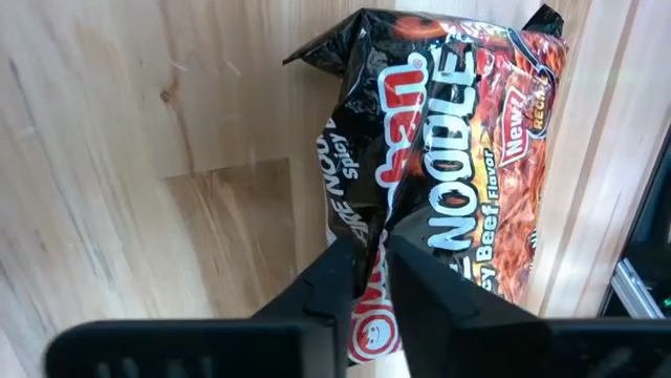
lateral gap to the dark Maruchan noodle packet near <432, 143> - right 17 millimetres
